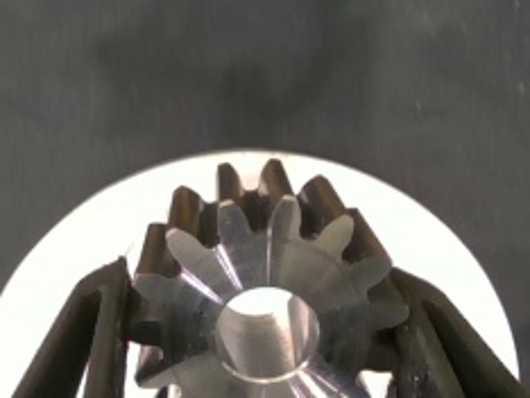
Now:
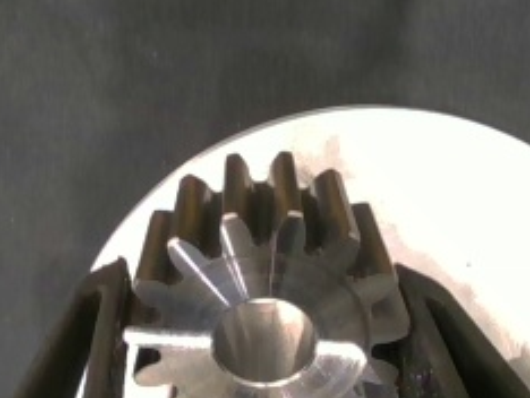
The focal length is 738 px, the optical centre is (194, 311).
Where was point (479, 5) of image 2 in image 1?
[328, 60]
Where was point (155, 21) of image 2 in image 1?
[44, 81]
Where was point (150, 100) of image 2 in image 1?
[44, 150]
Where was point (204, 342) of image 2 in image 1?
moved
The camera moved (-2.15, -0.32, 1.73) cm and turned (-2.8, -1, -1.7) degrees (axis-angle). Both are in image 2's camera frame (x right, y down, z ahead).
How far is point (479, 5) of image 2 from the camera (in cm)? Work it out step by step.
In image 1: (328, 60)
Lens distortion: small
Corrected for the turn = (328, 60) rotated by (2.8, 1, 1.7) degrees = (352, 23)
Disparity in x = 352 - 479 = -127 px
Pixels from centre = 352 - 194 = 158 px
Depth = (focal length · move right - pixels from centre · move ahead) / disparity = (738 · (-2.15) - 158 · 1.73) / (-127) = (-1586.7 - 273.34) / (-127) = -1860.04 / (-127) = 14.6 cm
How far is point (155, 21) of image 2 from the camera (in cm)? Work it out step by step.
In image 1: (44, 81)
Lens distortion: small
Corrected for the turn = (44, 81) rotated by (2.8, 1, 1.7) degrees = (62, 37)
Disparity in x = 62 - 155 = -93 px
Pixels from centre = 62 - 194 = -132 px
Depth = (focal length · move right - pixels from centre · move ahead) / disparity = (738 · (-2.15) - (-132) · 1.73) / (-93) = (-1586.7 - (-228.36)) / (-93) = -1358.34 / (-93) = 14.6 cm
